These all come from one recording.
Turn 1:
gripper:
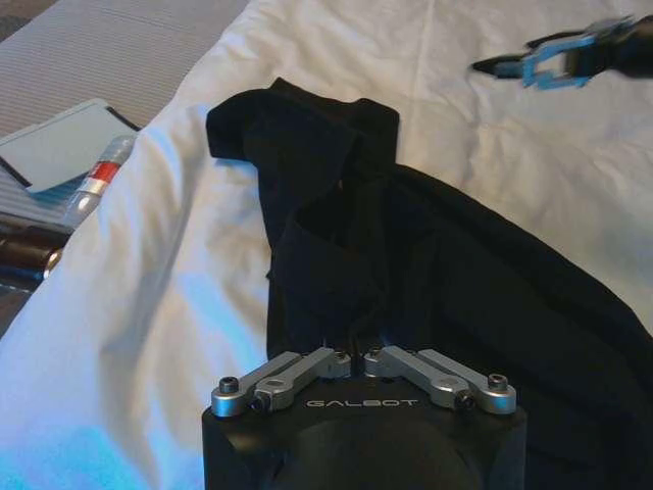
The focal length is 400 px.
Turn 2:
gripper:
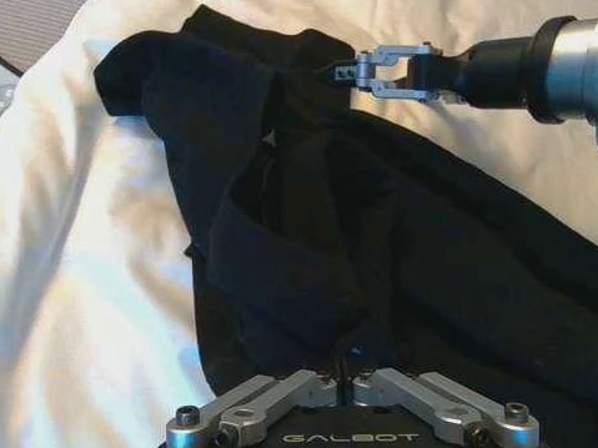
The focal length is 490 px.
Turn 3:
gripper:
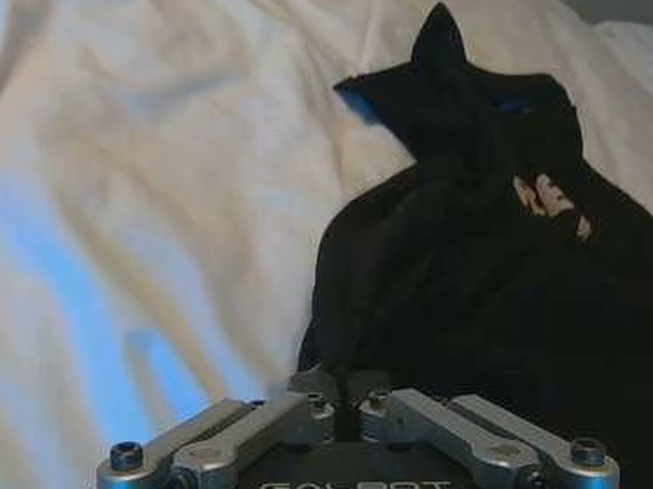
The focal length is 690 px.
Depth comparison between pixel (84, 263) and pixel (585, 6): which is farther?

Pixel (585, 6).

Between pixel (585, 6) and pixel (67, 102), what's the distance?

3.784m.

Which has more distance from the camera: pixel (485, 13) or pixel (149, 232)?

Pixel (485, 13).

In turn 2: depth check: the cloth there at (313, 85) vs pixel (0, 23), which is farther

Pixel (0, 23).

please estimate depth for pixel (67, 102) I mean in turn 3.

0.384m.

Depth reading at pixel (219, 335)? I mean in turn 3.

0.328m.

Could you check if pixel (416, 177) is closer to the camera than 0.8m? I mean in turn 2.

Yes.

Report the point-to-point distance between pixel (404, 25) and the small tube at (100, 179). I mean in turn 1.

0.516m.

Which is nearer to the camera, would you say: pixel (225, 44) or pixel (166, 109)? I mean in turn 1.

Pixel (166, 109).

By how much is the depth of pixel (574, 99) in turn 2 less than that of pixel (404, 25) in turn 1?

0.348m.

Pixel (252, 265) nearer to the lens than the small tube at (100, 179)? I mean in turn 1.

Yes.

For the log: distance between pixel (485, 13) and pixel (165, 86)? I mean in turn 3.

0.748m.

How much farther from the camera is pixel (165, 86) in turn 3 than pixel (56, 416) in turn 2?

0.145m.

